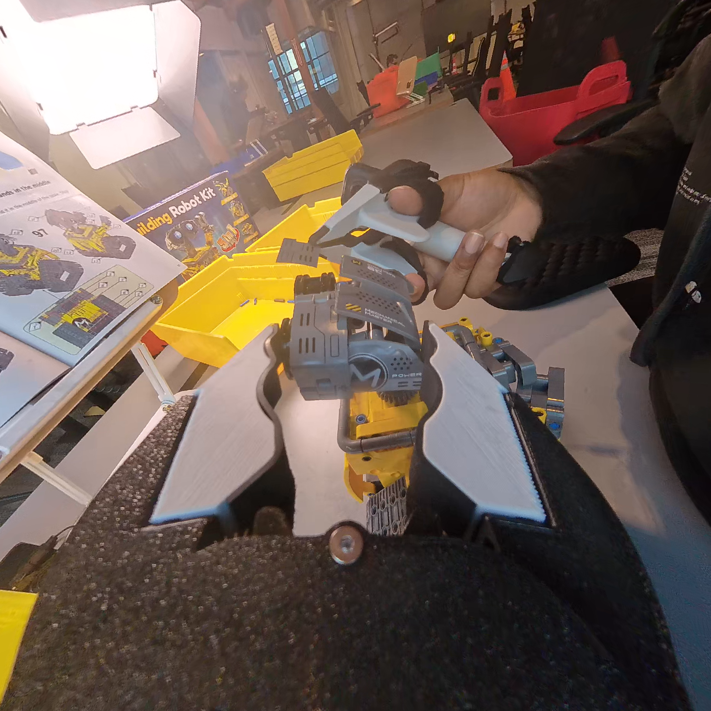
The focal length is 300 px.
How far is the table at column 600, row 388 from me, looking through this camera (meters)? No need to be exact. about 0.26 meters
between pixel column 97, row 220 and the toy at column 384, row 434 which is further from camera pixel column 97, row 220
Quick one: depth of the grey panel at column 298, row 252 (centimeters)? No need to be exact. about 18 centimeters
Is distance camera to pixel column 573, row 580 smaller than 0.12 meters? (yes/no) yes
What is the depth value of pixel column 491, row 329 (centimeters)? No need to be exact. about 36 centimeters
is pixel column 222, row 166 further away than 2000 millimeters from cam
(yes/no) no
